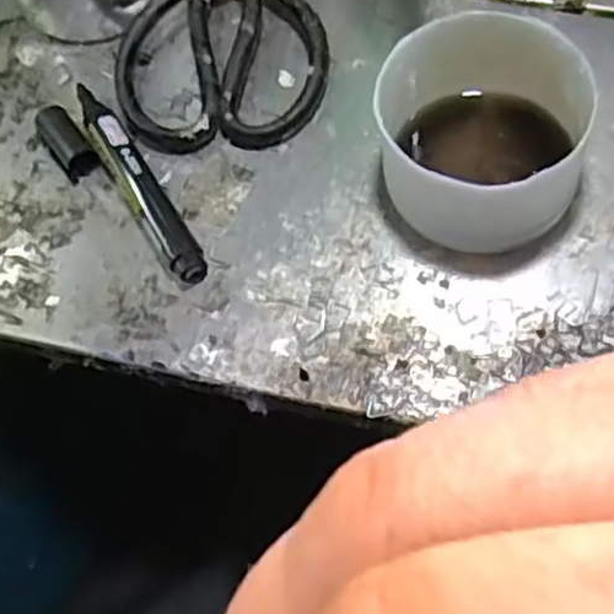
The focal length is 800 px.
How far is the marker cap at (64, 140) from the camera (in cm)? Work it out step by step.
Edge pixels: (39, 109), (88, 175)
Real size across the line of sight ≈ 4.0 cm
Apparent size = √((88 − 39)² + (175 − 109)²) = 82 px
Depth = focal length × real size / apparent size = 800 × 4.0 / 82 = 39.0 cm
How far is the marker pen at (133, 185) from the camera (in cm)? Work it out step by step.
Edge pixels: (76, 88), (199, 283)
Real size across the line of sight ≈ 11.0 cm
Apparent size = √((199 − 76)² + (283 − 88)²) = 231 px
Depth = focal length × real size / apparent size = 800 × 11.0 / 231 = 38.1 cm
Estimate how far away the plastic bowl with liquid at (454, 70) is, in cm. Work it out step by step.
Edge pixels: (485, 11), (485, 253)
Real size across the line of sight ≈ 10.9 cm
Apparent size = 253 − 11 = 242 px
Depth = focal length × real size / apparent size = 800 × 10.9 / 242 = 36.0 cm
